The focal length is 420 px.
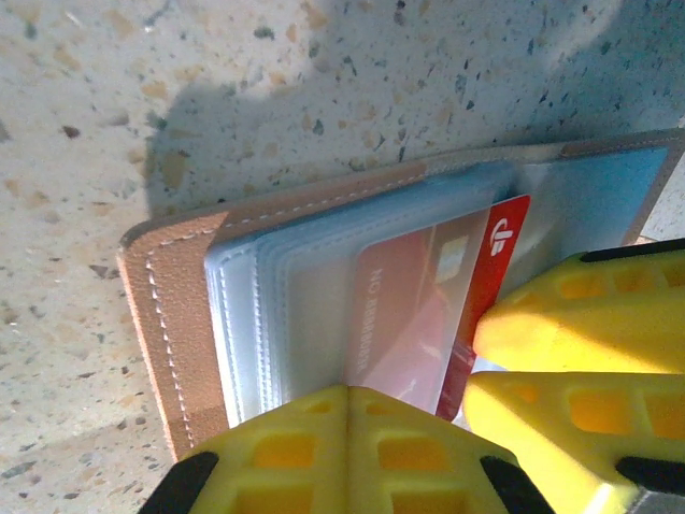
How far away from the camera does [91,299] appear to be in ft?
0.21

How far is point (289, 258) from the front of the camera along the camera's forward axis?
68 millimetres

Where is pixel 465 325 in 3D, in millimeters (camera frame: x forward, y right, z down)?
(113, 33, 18)

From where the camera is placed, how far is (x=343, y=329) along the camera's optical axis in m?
0.08

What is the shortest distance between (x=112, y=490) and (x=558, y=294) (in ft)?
0.38

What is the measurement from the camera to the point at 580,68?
0.338 ft

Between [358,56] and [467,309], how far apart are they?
69 mm

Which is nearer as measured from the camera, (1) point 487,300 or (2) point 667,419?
(2) point 667,419

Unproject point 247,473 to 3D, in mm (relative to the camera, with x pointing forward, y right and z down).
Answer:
(59, -13, 31)

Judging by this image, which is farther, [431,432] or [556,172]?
[556,172]

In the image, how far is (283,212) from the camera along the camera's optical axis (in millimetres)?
70

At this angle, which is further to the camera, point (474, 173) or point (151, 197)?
point (474, 173)

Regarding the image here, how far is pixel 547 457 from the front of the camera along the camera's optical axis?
81 millimetres

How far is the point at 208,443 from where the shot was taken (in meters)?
0.07

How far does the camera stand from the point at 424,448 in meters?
0.07

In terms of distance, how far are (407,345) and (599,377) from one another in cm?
4.1

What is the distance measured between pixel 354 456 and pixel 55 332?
0.05 m
